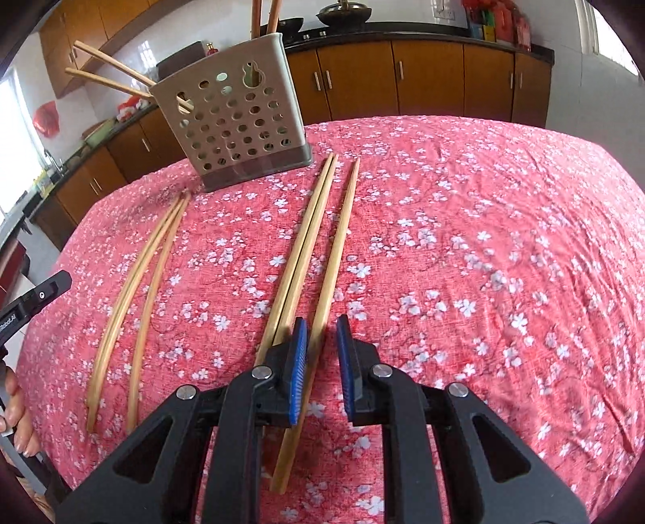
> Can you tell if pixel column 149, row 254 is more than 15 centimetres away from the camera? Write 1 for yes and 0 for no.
1
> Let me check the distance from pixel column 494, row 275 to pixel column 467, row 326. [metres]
roughly 0.041 metres
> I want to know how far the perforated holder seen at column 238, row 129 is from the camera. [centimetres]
Somewhere near 20.9 centimetres.
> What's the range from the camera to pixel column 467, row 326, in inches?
4.5 inches, roughly.
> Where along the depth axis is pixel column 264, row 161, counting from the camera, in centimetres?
Somewhere near 24.0 centimetres.
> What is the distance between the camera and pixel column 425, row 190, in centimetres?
About 19.0 centimetres from the camera.
